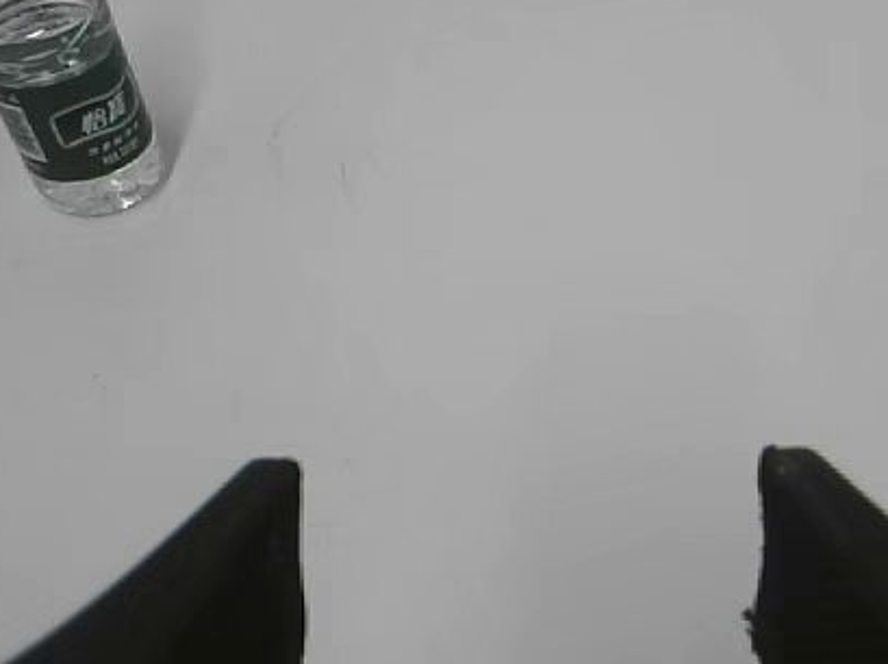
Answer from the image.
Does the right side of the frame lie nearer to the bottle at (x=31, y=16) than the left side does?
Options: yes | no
no

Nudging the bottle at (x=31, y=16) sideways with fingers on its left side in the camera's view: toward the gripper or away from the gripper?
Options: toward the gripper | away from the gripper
toward the gripper

